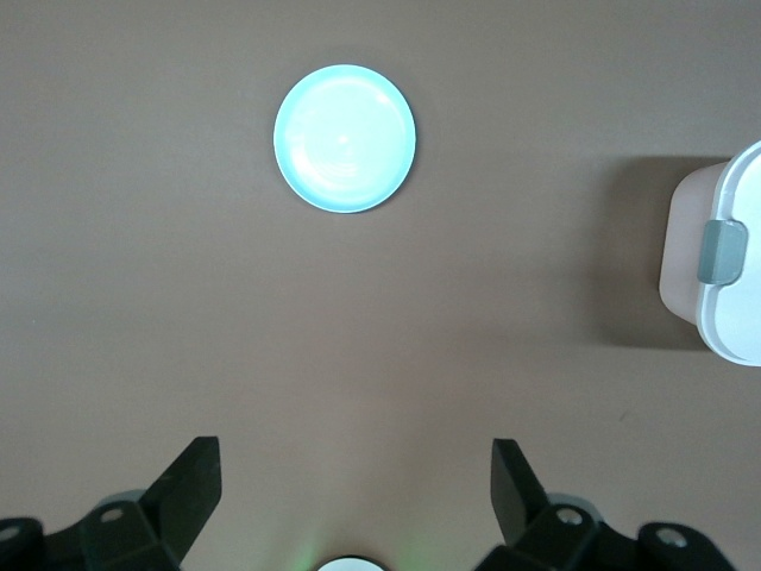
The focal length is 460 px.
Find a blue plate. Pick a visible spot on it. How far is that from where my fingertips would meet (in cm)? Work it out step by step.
Where the fingertips would meet: pixel (355, 464), depth: about 16.4 cm
Blue plate: pixel (345, 138), depth: about 60.5 cm
Ahead = object depth - fingertip depth = 60.5 - 16.4 = 44.1 cm
Right of the fingertips: about -4.1 cm
Down from the fingertips: about -26.2 cm
Total distance = sqrt(ahead^2 + right^2 + down^2) = sqrt(44.1^2 + (-4.1)^2 + (-26.2)^2) = 51.5 cm
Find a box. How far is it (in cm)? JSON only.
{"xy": [727, 268], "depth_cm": 46.1}
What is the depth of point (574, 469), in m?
0.68
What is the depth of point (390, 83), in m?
0.58
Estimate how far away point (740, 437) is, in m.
0.65
